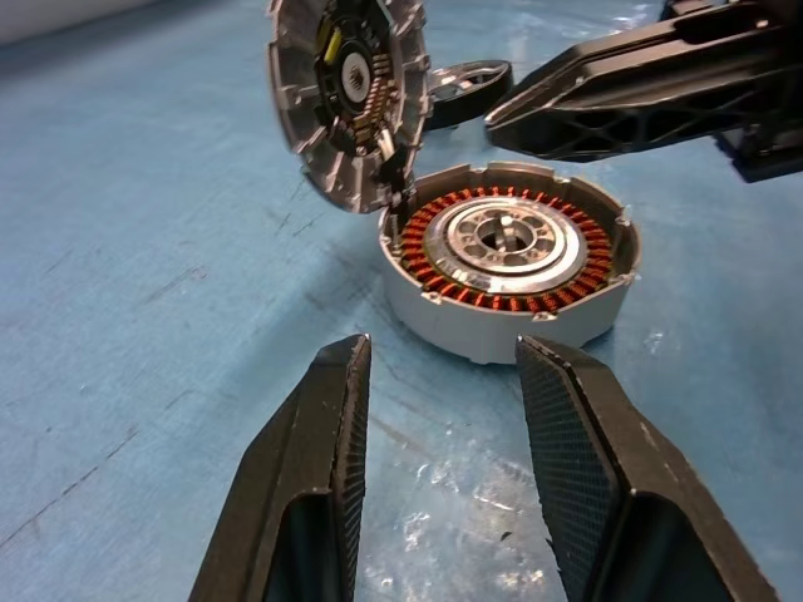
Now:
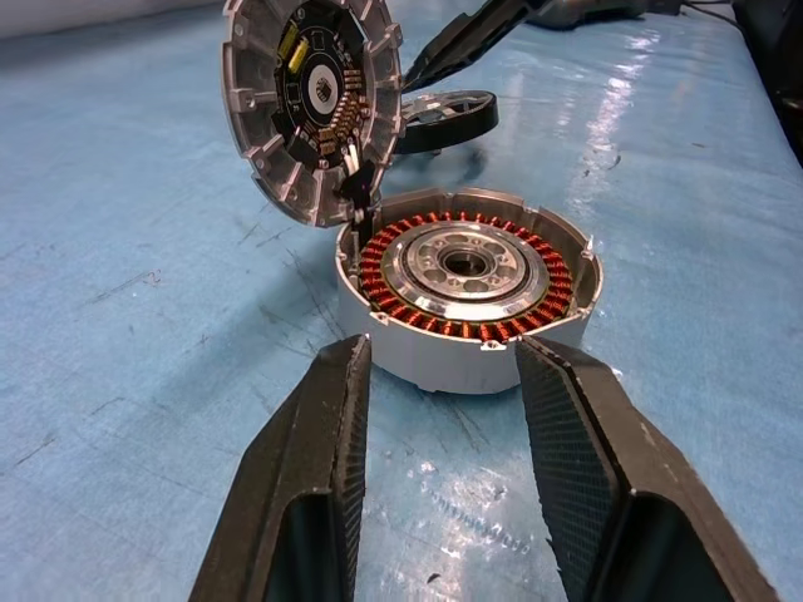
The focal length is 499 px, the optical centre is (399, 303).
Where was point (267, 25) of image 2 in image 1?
[304, 20]
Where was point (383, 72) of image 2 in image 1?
[409, 53]
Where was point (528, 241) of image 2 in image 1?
[562, 211]
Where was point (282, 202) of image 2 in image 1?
[329, 193]
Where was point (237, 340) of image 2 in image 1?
[290, 328]
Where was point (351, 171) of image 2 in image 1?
[387, 155]
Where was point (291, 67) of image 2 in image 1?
[327, 58]
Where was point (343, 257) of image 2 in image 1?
[387, 241]
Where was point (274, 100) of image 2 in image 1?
[316, 94]
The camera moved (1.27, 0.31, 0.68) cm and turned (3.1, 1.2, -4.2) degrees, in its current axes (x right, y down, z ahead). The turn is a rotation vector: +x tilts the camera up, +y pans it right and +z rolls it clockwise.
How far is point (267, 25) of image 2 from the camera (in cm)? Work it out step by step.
Match in image 1: (304, 20)
Lens distortion: small
With the camera's turn undone = (304, 20) rotated by (-3.1, -1.2, 4.2) degrees = (316, 47)
Shift in x = 316 - 267 = 49 px
Pixels from centre = 316 - 399 = -83 px
Depth = (focal length * move right - pixels from centre * move ahead) / shift = (499 * 1.27 - (-83) * 0.68) / 49 = (633.73 - (-56.44)) / 49 = 690.17 / 49 = 14.1 cm
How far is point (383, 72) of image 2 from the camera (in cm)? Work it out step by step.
Match in image 1: (409, 53)
Lens distortion: small
With the camera's turn undone = (409, 53) rotated by (-3.1, -1.2, 4.2) degrees = (415, 87)
Shift in x = 415 - 383 = 32 px
Pixels from centre = 415 - 399 = 16 px
Depth = (focal length * move right - pixels from centre * move ahead) / shift = (499 * 1.27 - 16 * 0.68) / 32 = (633.73 - 10.88) / 32 = 622.85 / 32 = 19.5 cm
